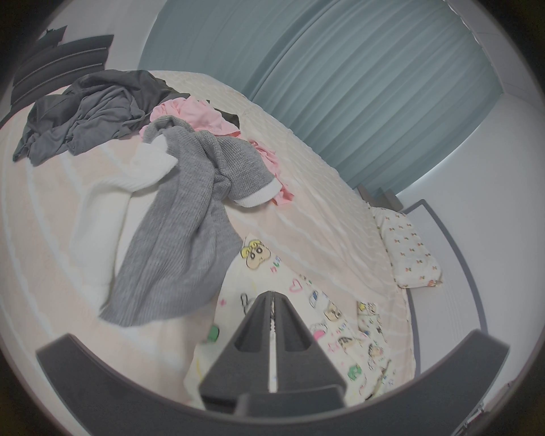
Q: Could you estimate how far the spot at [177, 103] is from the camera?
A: Approx. 23 cm
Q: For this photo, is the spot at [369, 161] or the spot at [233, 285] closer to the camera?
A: The spot at [233, 285]
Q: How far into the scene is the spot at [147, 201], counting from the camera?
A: Approx. 11 cm
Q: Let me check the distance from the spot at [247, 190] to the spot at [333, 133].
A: Approx. 123 cm
